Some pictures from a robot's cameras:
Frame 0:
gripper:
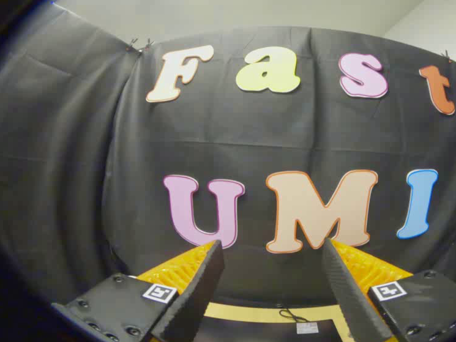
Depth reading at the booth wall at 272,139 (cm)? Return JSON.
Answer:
{"answer_cm": 59.4}
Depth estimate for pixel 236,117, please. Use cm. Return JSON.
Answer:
{"answer_cm": 63.1}
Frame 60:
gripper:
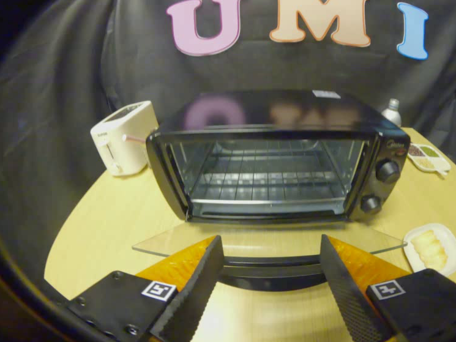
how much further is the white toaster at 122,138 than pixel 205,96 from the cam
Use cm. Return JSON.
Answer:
{"answer_cm": 8.0}
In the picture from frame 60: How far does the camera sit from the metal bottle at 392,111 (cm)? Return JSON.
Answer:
{"answer_cm": 34.2}
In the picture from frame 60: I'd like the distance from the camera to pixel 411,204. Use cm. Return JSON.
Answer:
{"answer_cm": 26.8}
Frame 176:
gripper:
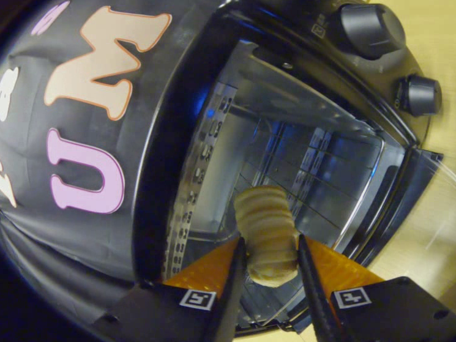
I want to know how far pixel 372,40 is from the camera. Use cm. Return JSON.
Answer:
{"answer_cm": 4.7}
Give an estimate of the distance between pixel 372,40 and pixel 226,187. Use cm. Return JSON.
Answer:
{"answer_cm": 26.1}
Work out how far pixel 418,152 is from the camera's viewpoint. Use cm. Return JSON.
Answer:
{"answer_cm": 9.7}
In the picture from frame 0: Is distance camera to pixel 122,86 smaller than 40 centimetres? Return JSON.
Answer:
{"answer": false}
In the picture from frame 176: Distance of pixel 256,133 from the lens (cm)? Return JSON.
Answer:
{"answer_cm": 27.0}
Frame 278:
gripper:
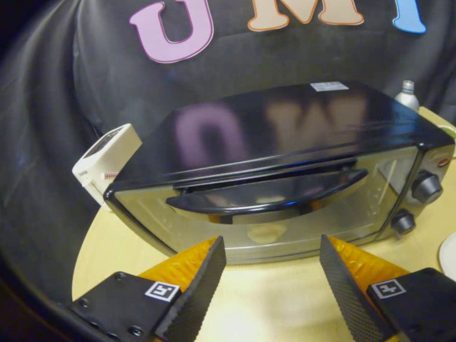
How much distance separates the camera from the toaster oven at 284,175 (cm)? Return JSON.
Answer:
{"answer_cm": 12.4}
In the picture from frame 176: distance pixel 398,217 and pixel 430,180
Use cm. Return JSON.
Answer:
{"answer_cm": 4.4}
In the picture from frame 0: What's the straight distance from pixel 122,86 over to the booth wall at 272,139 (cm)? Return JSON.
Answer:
{"answer_cm": 77.0}
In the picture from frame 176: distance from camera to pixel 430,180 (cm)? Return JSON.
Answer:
{"answer_cm": 9.2}
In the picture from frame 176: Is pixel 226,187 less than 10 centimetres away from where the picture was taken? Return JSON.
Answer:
{"answer": false}
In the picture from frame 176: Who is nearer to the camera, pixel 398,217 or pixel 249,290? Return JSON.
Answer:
{"answer": "pixel 398,217"}
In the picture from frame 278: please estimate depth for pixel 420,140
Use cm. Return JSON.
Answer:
{"answer_cm": 9.7}
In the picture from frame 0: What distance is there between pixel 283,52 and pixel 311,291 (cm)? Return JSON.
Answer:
{"answer_cm": 103.1}
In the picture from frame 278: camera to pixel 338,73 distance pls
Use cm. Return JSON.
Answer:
{"answer_cm": 46.6}
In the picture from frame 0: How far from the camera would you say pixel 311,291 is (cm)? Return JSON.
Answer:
{"answer_cm": 56.3}
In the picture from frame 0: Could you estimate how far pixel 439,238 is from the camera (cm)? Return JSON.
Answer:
{"answer_cm": 40.6}
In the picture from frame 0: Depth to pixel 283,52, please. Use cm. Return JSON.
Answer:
{"answer_cm": 60.3}
